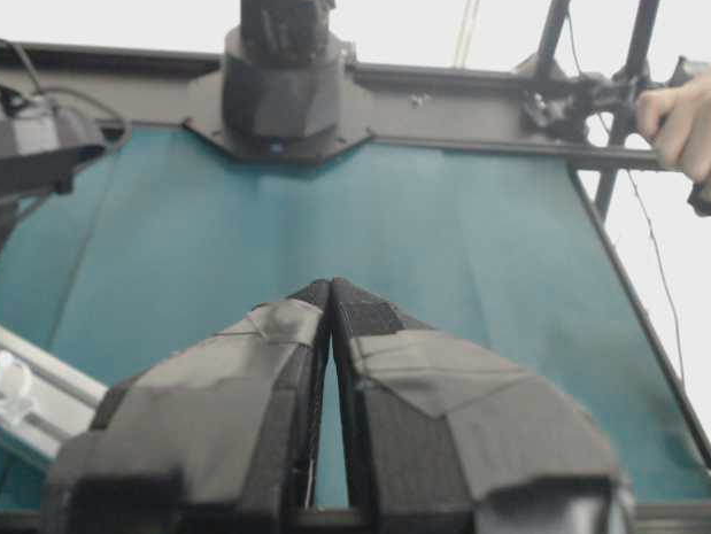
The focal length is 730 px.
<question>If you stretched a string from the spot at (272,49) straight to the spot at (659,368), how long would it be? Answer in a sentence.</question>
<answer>A straight line from the spot at (272,49) to the spot at (659,368) would be 47.0 centimeters long.</answer>
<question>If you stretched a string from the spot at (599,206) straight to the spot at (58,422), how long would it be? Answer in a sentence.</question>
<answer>A straight line from the spot at (599,206) to the spot at (58,422) would be 55.3 centimeters long.</answer>
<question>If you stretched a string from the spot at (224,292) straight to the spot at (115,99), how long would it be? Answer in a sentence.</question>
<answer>A straight line from the spot at (224,292) to the spot at (115,99) would be 35.8 centimeters long.</answer>
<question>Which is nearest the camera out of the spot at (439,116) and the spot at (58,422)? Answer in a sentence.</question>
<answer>Of the spot at (439,116) and the spot at (58,422), the camera is closer to the spot at (58,422).</answer>
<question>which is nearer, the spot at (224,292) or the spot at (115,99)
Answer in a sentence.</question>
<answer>Out of the spot at (224,292) and the spot at (115,99), closest to the camera is the spot at (224,292).</answer>
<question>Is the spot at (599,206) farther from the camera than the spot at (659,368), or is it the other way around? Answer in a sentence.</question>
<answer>When the spot at (599,206) and the spot at (659,368) are compared by camera distance, the farther is the spot at (599,206).</answer>
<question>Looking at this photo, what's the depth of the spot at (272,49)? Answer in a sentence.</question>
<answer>The estimated depth of the spot at (272,49) from the camera is 74.1 centimeters.</answer>
